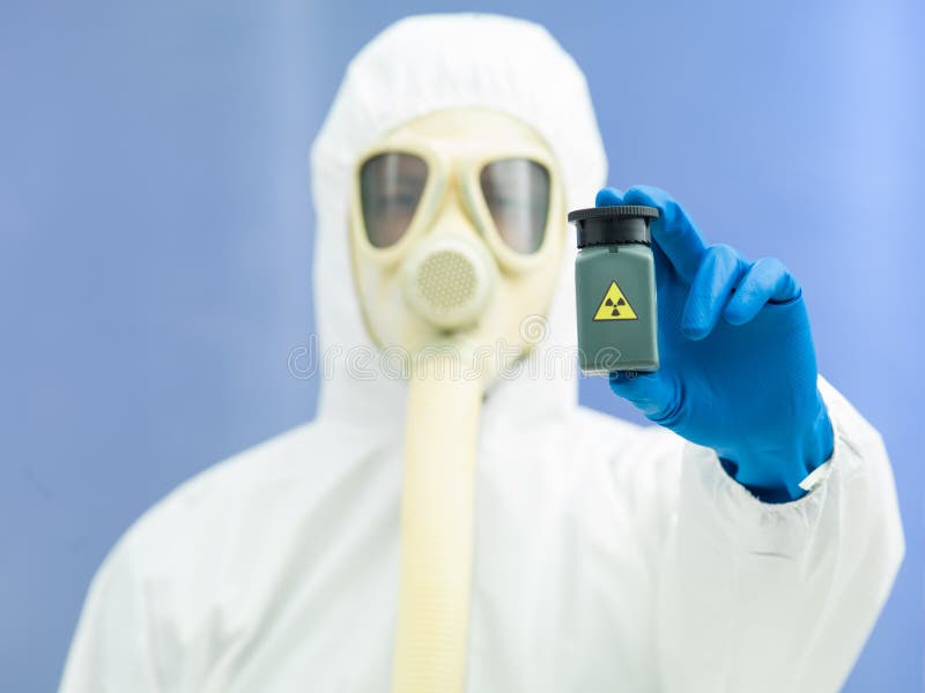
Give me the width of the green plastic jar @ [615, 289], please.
around 1.7 in
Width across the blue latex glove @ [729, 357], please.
around 4.6 in
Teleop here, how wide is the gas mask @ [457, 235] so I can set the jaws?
around 6.4 in
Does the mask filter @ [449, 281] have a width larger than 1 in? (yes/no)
yes
